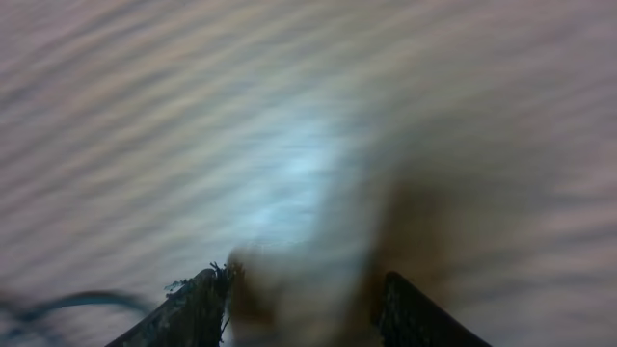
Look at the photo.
Let me know the depth of the point at (x=403, y=88).
The estimated depth of the point at (x=403, y=88) from the camera is 9.9 cm.
What's the spatial distance between the point at (x=110, y=264) and the point at (x=403, y=88)?
distance from the point at (x=110, y=264) to the point at (x=403, y=88) is roughly 11.8 cm
what is distance of the point at (x=227, y=49) to the camera
In camera coordinates, the point at (x=227, y=49) has a depth of 10.8 cm.
how far away is the point at (x=116, y=123) from the camera in this shot
The z-distance from the camera to the point at (x=116, y=123) is 11.3 cm.
